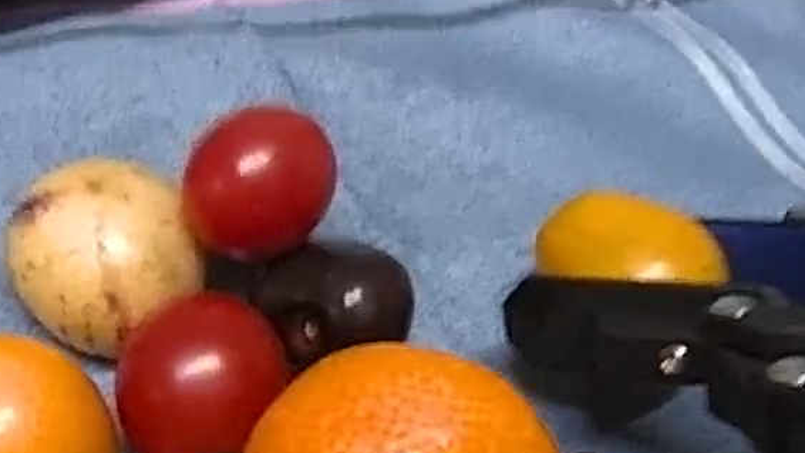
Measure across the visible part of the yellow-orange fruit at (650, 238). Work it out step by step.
Actual span: about 3.7 cm
Endpoints: (537, 233), (717, 242)
Span in pixels = sqrt((717 - 537)^2 + (242 - 233)^2) = 180 px
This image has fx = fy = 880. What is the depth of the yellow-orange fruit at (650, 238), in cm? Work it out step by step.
Distance from the camera = focal length * actual span / span in pixels = 880 * 3.7 / 180 = 18.1 cm
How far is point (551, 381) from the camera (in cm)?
18.3
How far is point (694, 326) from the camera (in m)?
0.132
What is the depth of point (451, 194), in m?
0.214
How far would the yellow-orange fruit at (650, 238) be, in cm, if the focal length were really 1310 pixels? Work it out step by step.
Distance from the camera = focal length * actual span / span in pixels = 1310 * 3.7 / 180 = 26.9 cm
